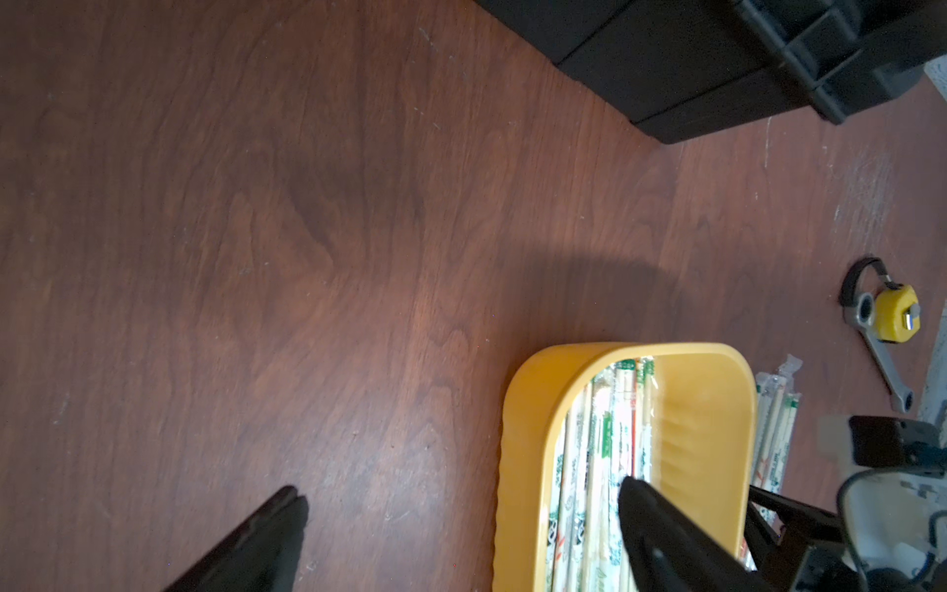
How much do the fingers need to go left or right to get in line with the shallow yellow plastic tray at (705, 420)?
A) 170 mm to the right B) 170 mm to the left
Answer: A
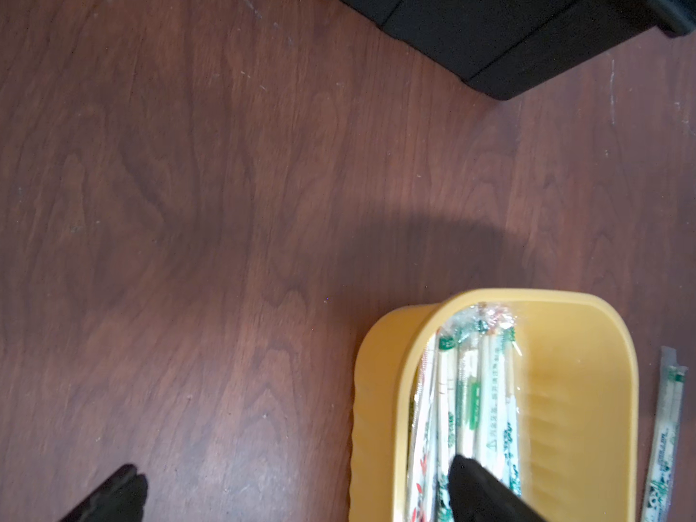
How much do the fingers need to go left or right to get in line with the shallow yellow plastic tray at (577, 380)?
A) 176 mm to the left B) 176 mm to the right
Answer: B
